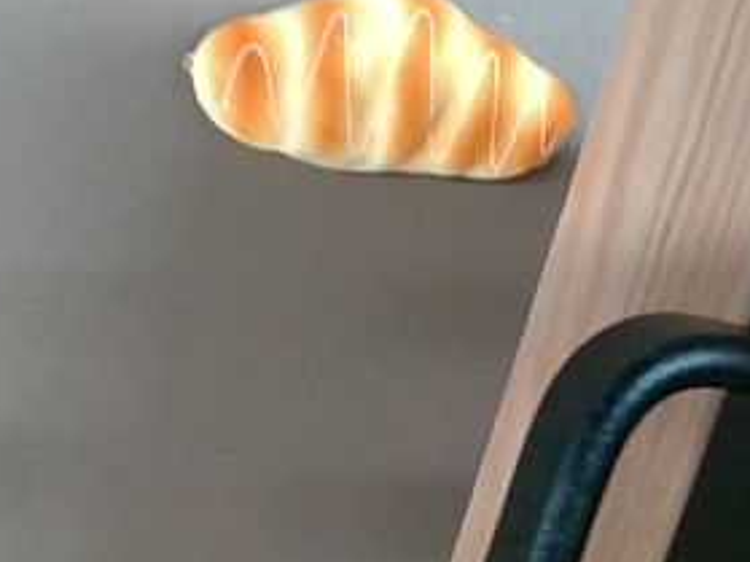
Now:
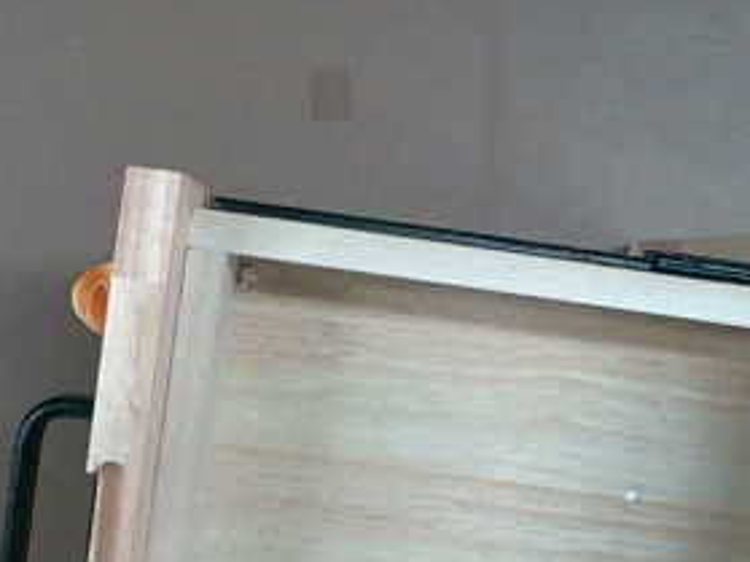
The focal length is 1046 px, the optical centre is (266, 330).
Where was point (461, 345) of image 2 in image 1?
out of view
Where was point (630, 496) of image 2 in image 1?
out of view
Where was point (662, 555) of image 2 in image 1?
out of view
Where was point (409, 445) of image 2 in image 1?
out of view
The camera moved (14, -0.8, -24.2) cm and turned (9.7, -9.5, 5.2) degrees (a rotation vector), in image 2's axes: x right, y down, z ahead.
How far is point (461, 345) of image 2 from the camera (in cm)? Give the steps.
In image 1: out of view, so can't triangulate
Depth by eye ≈ 40.1 cm
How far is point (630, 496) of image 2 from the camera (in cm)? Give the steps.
In image 1: out of view, so can't triangulate
Depth by eye ≈ 40.3 cm
